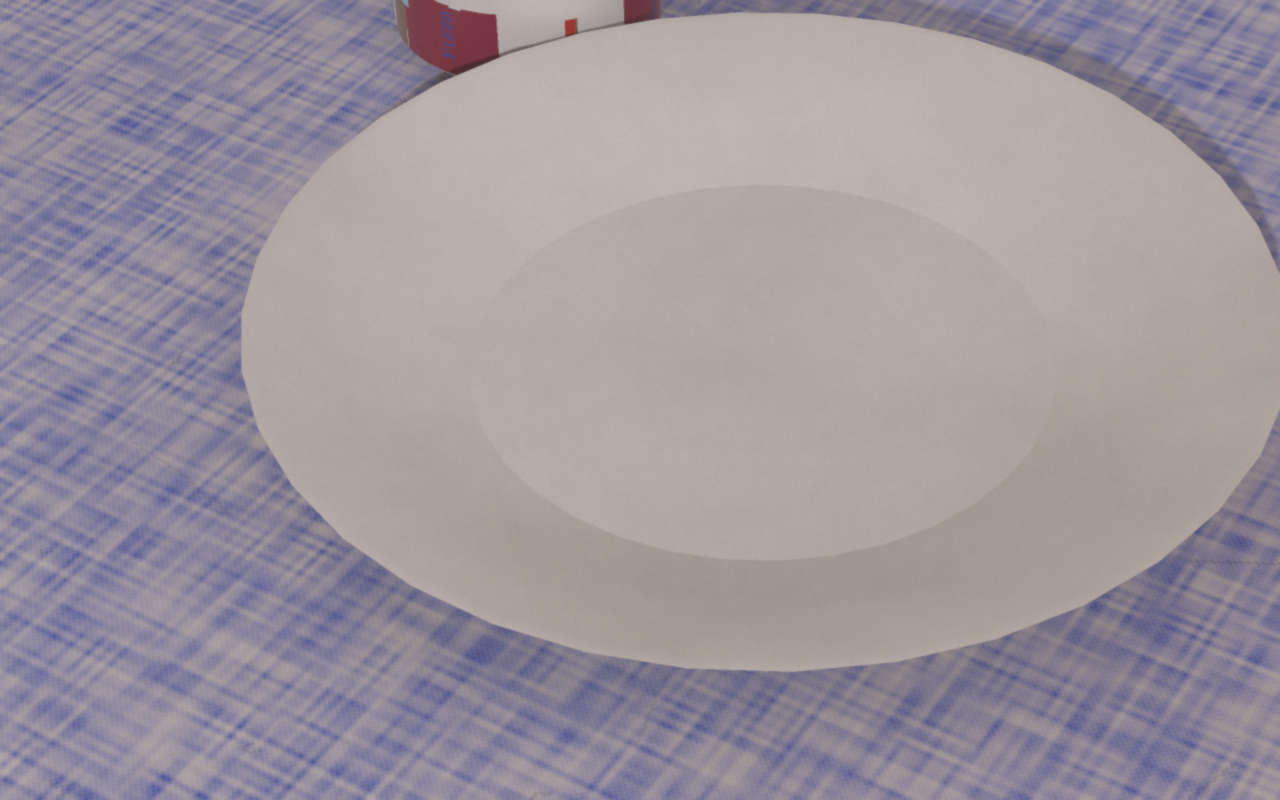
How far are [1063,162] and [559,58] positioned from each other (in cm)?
12.3

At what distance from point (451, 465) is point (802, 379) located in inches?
3.15

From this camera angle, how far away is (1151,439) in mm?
586

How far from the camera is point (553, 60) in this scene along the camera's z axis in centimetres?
68.5

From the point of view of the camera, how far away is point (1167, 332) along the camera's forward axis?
0.612 metres

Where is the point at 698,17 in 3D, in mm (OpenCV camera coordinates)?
(14, -93, 695)

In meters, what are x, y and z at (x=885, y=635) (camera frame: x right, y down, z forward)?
(0.046, 0.044, 0.537)

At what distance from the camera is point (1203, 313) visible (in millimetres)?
612

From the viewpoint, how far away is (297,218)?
638mm

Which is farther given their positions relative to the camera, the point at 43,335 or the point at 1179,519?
the point at 43,335

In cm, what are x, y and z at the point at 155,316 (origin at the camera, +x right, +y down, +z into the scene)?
(-10.9, -1.9, 64.6)

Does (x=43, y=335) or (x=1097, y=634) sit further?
(x=43, y=335)

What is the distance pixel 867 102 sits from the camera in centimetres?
68.0

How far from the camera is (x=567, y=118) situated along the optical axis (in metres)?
0.677

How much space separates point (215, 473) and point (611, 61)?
0.151 meters

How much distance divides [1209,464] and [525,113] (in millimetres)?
193

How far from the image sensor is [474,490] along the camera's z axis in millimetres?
586

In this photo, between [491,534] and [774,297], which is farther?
[774,297]

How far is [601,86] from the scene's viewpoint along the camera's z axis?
683 mm

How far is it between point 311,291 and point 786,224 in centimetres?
11.2

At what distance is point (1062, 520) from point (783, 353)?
83mm
